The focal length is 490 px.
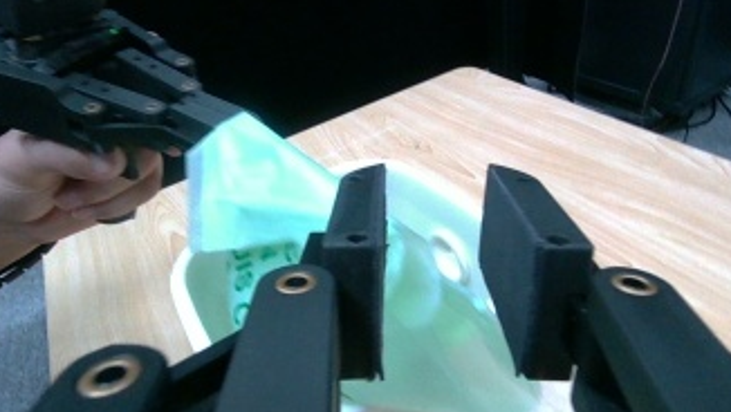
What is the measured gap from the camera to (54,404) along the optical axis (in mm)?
52

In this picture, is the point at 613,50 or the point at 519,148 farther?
the point at 613,50

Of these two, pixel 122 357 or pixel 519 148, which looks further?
pixel 519 148

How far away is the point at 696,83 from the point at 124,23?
1.67 m

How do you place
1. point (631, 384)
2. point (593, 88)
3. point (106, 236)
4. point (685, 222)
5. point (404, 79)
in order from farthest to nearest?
1. point (593, 88)
2. point (404, 79)
3. point (106, 236)
4. point (685, 222)
5. point (631, 384)

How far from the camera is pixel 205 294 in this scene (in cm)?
22.0

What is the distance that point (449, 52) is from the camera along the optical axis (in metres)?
1.42

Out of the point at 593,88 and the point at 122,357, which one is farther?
the point at 593,88

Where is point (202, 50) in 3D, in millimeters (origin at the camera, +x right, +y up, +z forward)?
(-338, 326, 1017)

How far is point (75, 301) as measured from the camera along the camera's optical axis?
1.480 ft

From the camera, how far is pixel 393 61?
1.31 m

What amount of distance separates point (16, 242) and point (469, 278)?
25.9 centimetres

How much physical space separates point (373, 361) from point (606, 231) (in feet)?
1.27

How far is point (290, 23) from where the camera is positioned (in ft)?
3.60

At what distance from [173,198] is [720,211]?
54.9 cm

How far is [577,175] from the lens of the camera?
0.48 m

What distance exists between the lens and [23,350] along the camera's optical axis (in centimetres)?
129.9

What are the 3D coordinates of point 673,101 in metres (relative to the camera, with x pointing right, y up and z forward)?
(0.937, 0.316, 1.420)

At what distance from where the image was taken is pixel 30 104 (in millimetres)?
203

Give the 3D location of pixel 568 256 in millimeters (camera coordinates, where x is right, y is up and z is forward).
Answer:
(30, -7, 71)

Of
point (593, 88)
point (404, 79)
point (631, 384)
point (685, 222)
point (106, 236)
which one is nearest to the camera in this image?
point (631, 384)

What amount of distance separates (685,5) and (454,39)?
0.63 meters

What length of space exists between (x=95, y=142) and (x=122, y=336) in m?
0.26
